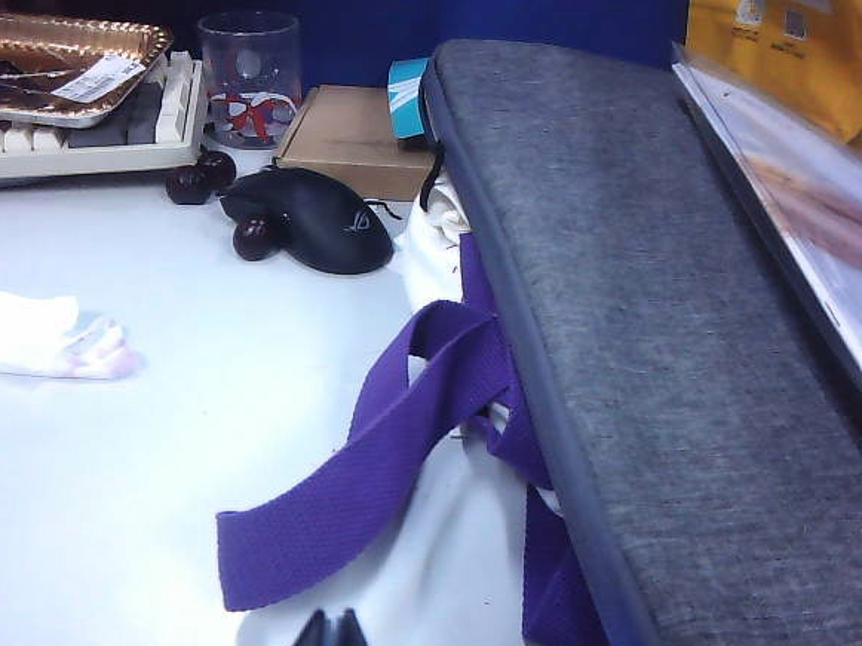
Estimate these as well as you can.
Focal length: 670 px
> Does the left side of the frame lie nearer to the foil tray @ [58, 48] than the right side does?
Yes.
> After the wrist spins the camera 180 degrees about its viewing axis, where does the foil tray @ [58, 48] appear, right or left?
Right.
